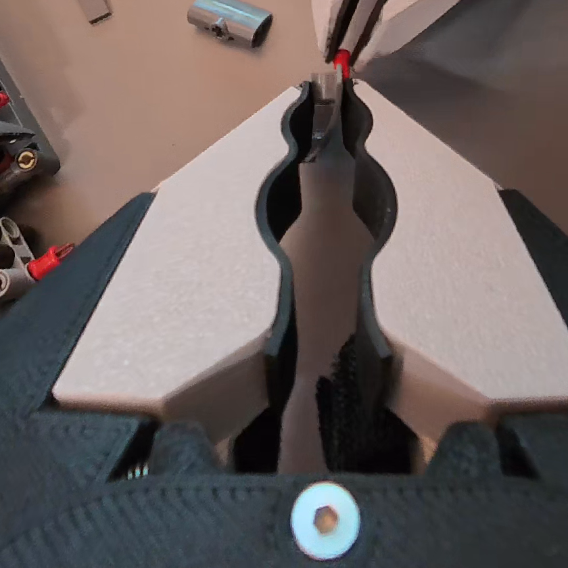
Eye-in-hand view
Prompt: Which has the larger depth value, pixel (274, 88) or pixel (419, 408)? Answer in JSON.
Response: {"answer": "pixel (274, 88)"}

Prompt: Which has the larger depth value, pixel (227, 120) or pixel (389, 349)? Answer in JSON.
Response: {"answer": "pixel (227, 120)"}

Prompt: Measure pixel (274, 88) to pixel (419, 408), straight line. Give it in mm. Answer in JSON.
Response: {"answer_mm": 125}

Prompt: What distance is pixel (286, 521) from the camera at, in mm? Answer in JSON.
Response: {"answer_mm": 57}

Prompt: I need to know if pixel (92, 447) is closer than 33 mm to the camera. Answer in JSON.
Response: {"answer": false}

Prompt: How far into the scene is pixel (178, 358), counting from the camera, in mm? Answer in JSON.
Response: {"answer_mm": 74}

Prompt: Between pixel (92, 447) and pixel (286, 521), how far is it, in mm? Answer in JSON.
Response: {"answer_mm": 23}

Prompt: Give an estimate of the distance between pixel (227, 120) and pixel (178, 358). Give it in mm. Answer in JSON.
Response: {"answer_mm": 117}

